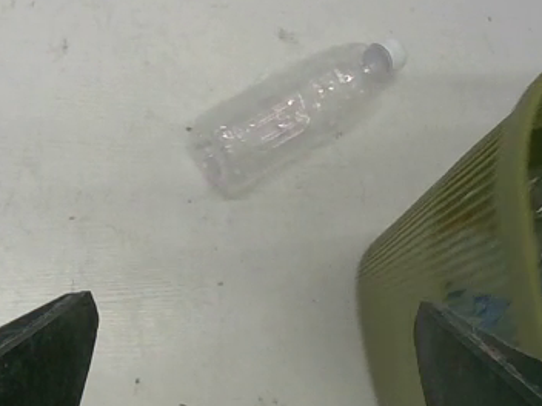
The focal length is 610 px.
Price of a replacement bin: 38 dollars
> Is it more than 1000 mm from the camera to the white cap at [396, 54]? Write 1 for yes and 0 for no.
0
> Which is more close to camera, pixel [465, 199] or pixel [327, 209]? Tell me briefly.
Pretty sure it's pixel [465, 199].
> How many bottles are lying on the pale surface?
Just one
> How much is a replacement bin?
A replacement bin costs 38 dollars.
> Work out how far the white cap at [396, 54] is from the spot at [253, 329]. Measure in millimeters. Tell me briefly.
About 269 mm.
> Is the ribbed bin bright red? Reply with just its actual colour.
Green
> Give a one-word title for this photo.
Litter
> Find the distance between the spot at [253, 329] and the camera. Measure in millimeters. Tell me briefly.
The camera is 475 mm from the spot at [253, 329].
